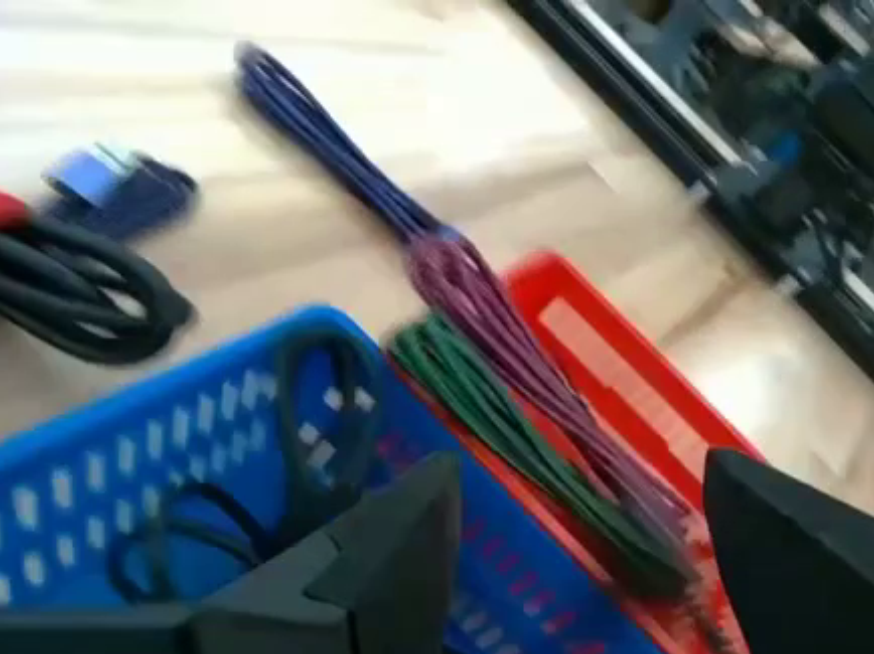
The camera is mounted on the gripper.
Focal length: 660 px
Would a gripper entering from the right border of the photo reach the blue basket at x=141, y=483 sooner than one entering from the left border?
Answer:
no
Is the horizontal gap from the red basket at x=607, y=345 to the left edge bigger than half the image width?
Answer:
yes
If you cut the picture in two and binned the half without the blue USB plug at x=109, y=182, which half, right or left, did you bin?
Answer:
right
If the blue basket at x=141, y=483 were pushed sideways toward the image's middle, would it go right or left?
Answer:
right
